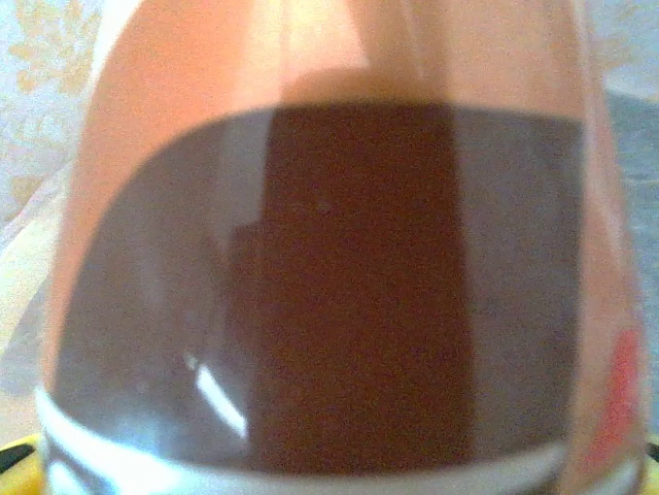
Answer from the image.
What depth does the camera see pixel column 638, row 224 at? Estimated at 0.434 meters.
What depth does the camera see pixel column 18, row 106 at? Estimated at 0.208 meters.
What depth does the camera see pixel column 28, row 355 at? Estimated at 0.215 meters.
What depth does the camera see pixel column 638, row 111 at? Estimated at 0.501 meters.
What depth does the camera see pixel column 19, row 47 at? Estimated at 0.197 meters.
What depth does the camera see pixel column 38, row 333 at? Estimated at 0.218 meters.
